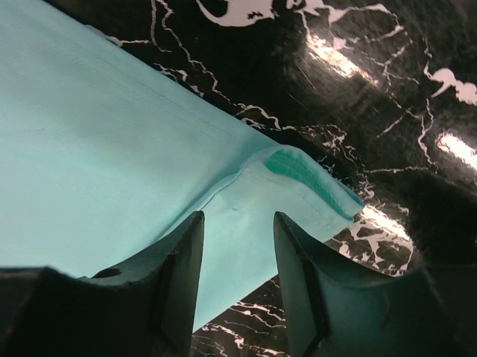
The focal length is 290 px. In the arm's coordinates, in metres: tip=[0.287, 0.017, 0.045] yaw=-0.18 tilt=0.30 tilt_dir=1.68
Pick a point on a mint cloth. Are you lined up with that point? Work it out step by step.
Mint cloth: pixel (113, 152)
Spot straight below the gripper: (243, 183)
Error right in the image ≈ -0.078 m
Error up in the image ≈ 0.017 m
Image right, in the arm's axes = (cos(yaw), sin(yaw)) = (cos(-0.18), sin(-0.18)) = (0.984, -0.179)
Image up, in the arm's axes = (-sin(yaw), cos(yaw)) = (0.179, 0.984)
Move = error right × image right + error up × image up = -0.078 × (0.984, -0.179) + 0.017 × (0.179, 0.984) = (-0.074, 0.031) m
Goal = tip + move = (0.287, 0.017) + (-0.074, 0.031) = (0.213, 0.048) m
Length of the move = √((-0.074)² + 0.031²) = 0.080 m
Lined up (within 0.02 m)? 0.080 ≥ 0.02, so no
